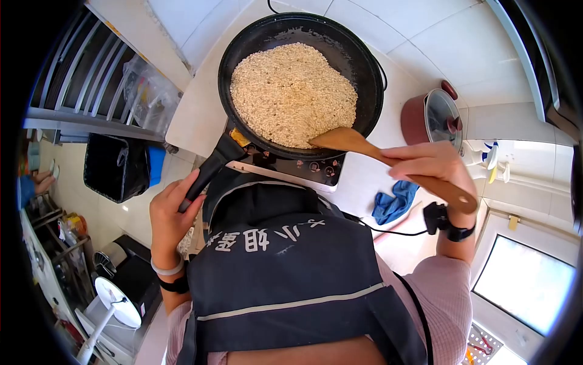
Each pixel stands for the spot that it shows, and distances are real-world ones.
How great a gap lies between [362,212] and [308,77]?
1.340 feet

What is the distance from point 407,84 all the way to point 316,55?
43.2cm

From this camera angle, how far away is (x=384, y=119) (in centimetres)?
64.7

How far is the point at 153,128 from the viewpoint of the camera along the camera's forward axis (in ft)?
2.489

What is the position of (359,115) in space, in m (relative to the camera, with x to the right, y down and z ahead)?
(0.127, -0.158, 0.377)

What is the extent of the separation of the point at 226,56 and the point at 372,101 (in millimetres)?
311

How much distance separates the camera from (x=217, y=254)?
22.6cm

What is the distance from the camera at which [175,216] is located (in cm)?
22.6

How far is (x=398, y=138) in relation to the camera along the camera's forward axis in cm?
62.9

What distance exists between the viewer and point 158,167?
41.24 inches

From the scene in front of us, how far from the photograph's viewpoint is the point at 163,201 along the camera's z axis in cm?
21.5

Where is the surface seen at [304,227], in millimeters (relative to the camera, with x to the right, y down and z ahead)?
(3, 53, 248)

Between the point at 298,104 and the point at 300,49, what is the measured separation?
0.497ft

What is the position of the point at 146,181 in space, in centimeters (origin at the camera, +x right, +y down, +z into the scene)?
(-94.9, -4.0, 84.3)

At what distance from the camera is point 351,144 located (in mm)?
285

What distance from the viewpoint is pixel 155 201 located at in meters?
0.216
